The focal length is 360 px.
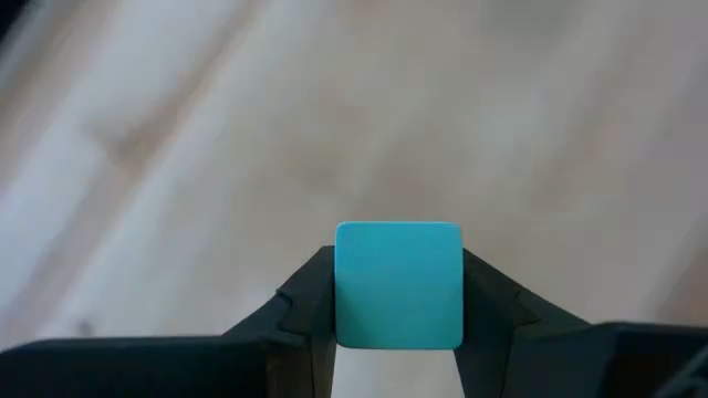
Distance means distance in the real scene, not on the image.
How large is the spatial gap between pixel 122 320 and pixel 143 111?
10.1cm

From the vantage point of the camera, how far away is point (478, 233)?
0.530 ft

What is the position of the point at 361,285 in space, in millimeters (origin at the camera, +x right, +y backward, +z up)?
(1, -83, -19)

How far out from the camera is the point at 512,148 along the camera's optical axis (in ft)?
0.528

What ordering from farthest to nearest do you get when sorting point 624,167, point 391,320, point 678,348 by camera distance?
point 624,167, point 391,320, point 678,348

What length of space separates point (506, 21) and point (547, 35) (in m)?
0.019

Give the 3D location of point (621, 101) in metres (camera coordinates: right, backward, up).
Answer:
(0.118, -0.158, 0.045)

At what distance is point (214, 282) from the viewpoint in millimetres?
168

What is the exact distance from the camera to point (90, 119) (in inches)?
6.75

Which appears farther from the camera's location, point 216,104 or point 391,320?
point 216,104

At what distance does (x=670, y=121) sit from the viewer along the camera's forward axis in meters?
0.157

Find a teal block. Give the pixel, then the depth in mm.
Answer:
(399, 284), 82 mm

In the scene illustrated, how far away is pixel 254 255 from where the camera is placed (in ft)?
0.548

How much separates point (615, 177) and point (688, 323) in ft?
0.235

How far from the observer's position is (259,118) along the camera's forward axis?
0.548ft

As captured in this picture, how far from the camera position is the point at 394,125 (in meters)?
0.164

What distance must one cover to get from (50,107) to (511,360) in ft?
0.723

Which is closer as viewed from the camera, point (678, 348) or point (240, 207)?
point (678, 348)
